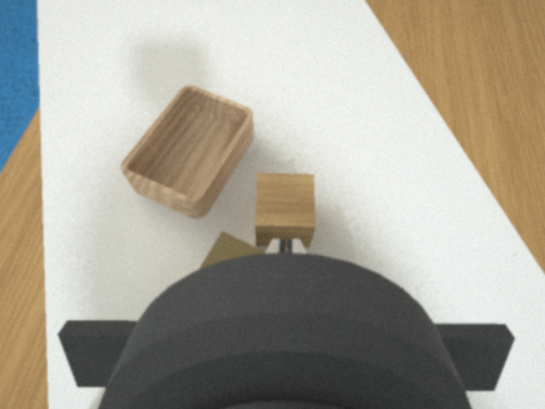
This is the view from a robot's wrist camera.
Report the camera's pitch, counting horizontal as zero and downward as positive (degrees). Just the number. 63
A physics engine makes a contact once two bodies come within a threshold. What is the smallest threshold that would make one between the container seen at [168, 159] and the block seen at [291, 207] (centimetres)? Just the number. 2.1
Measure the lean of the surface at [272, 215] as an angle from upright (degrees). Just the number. 90
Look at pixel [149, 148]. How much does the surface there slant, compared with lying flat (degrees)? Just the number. 89
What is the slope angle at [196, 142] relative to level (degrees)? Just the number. 0
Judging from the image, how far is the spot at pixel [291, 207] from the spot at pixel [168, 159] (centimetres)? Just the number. 8.7
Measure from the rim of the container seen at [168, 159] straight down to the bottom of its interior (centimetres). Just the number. 1.8
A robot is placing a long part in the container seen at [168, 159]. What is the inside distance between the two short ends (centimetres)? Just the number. 6.4
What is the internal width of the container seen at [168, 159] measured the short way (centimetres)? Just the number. 4.2
